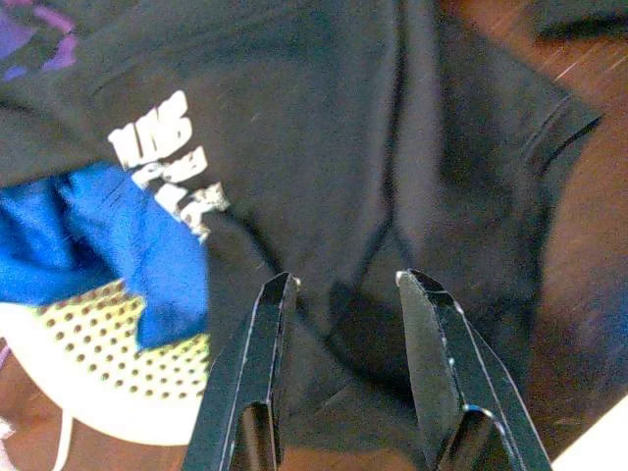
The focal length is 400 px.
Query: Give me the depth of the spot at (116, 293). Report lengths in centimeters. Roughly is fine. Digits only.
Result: 27
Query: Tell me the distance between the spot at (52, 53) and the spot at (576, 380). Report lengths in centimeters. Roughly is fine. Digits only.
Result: 28
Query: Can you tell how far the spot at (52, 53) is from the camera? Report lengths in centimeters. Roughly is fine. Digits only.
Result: 20
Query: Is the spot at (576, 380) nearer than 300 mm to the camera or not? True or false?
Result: True.
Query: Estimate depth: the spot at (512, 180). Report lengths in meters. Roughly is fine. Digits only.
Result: 0.18
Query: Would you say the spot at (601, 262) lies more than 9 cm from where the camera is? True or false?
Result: True.
